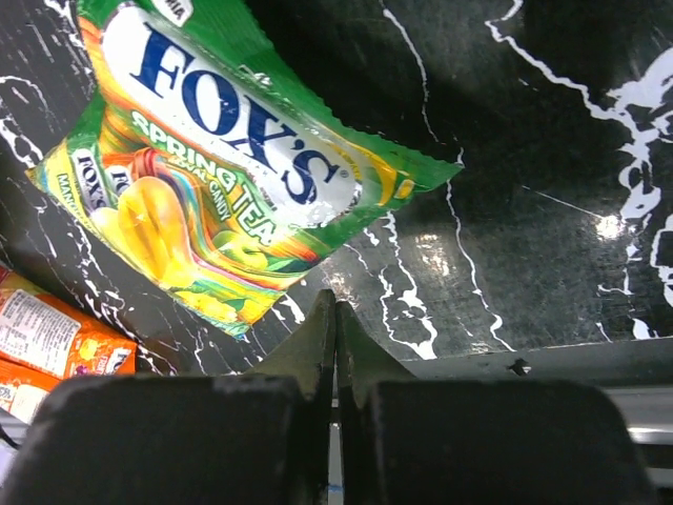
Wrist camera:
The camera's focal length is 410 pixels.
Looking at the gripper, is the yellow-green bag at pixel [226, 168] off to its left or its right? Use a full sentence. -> In this image, the yellow-green bag at pixel [226, 168] sits on the gripper's left.
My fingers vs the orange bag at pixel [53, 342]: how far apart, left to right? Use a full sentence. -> The left/right displacement of the orange bag at pixel [53, 342] relative to the tool tip is 20.9 centimeters left.
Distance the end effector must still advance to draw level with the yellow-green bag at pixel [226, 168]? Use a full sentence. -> To be level with the yellow-green bag at pixel [226, 168], the gripper must still advance 3.7 centimeters.
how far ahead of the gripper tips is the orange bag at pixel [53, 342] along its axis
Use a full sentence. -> Projected onto the approach axis, the distance from the fingertips to the orange bag at pixel [53, 342] comes to 6.4 centimeters.
